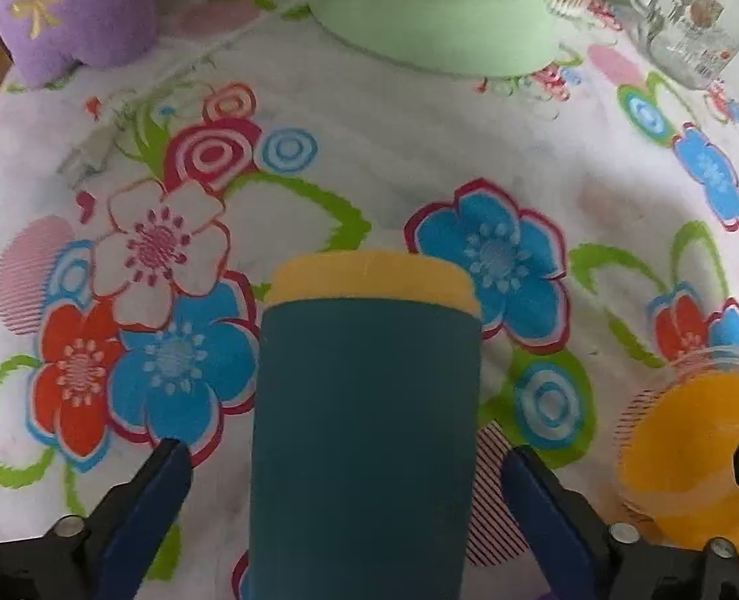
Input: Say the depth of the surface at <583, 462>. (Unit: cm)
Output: Approximately 14.3 cm.
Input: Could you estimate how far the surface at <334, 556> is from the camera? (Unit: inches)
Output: It's about 3.3 in away.
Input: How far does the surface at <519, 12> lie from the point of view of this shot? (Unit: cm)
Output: That's 20.8 cm.
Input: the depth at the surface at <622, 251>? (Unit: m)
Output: 0.176 m from the camera.
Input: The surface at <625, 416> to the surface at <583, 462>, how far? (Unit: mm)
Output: ~31 mm
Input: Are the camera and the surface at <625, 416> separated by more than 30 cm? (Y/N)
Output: N
